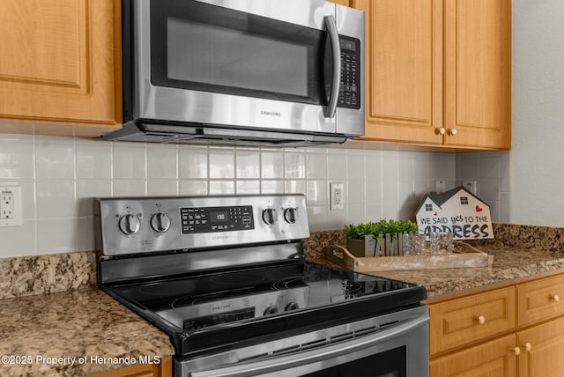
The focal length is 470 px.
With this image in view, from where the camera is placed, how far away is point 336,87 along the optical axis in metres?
1.42

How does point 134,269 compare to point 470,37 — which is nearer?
point 134,269

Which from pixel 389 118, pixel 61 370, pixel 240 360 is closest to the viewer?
pixel 61 370

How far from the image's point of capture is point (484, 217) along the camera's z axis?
2211 millimetres

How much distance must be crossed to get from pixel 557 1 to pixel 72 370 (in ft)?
7.42

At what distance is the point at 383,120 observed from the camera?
5.53ft

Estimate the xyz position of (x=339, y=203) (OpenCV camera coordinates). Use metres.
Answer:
(0.24, 0.06, 1.98)

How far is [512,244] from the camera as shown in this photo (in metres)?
2.17

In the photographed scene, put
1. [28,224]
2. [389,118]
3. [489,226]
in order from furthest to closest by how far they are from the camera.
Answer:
[489,226], [389,118], [28,224]

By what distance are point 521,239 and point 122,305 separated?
1.78 meters

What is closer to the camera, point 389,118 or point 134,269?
point 134,269

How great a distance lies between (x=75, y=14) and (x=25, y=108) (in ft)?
0.84

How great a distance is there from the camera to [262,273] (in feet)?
5.17

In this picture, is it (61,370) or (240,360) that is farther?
(240,360)

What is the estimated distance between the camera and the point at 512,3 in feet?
7.11

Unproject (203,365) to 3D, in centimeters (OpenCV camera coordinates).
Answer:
(-16, 35, 94)

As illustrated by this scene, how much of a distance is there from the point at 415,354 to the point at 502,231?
115 centimetres

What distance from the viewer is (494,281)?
153 centimetres

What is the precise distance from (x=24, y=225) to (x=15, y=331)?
1.48 ft

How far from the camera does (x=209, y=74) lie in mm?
1245

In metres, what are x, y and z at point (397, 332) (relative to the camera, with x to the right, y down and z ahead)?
(0.31, 0.38, 1.24)

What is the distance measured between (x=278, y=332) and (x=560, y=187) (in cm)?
158

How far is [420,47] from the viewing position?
1.79 metres
